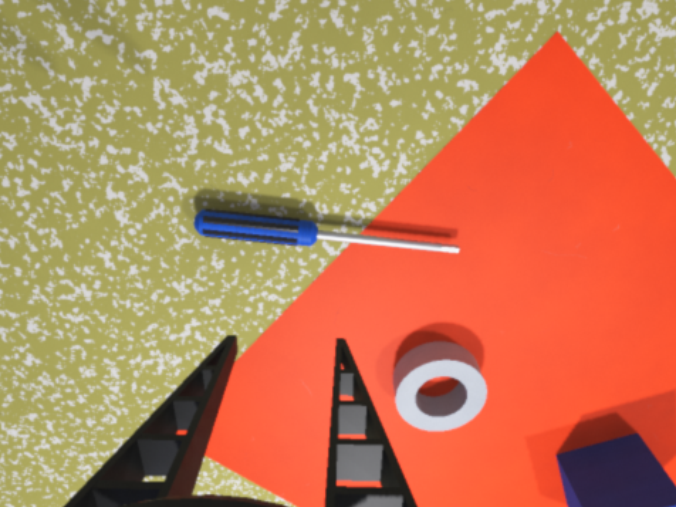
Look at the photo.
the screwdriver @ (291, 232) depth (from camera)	10in.
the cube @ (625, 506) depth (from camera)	12in.
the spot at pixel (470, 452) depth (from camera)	14in.
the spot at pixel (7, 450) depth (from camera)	14in.
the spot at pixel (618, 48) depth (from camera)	9in.
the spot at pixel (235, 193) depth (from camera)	11in.
